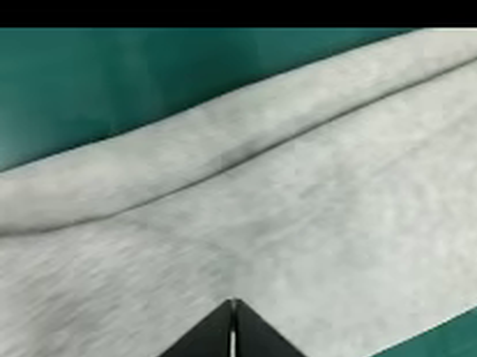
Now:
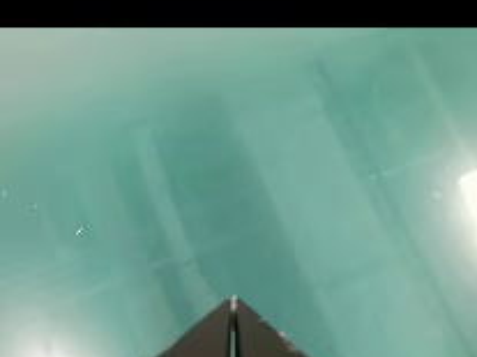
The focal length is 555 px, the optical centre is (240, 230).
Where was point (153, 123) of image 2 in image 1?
out of view
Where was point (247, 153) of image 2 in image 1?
out of view
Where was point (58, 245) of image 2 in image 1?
out of view
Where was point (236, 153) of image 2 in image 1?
out of view
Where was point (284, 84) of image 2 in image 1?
out of view
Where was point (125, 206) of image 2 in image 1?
out of view
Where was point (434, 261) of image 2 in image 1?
out of view
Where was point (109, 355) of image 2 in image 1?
out of view
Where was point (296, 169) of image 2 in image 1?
out of view
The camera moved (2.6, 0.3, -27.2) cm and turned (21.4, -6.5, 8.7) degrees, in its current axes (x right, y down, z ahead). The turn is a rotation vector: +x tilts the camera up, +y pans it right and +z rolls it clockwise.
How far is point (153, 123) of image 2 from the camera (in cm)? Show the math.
In image 1: out of view, so can't triangulate
Depth ≈ 51.8 cm
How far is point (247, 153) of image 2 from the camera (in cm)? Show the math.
In image 1: out of view, so can't triangulate
Depth ≈ 51.9 cm
